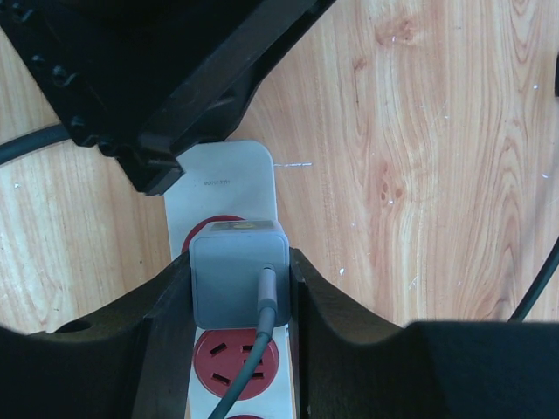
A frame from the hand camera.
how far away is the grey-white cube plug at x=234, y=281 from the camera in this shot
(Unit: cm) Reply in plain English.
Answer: That's 12.0 centimetres.
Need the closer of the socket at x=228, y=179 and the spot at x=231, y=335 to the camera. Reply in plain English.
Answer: The spot at x=231, y=335, by the look of it.
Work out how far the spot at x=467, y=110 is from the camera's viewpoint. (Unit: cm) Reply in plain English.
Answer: The spot at x=467, y=110 sits about 24.1 centimetres away.
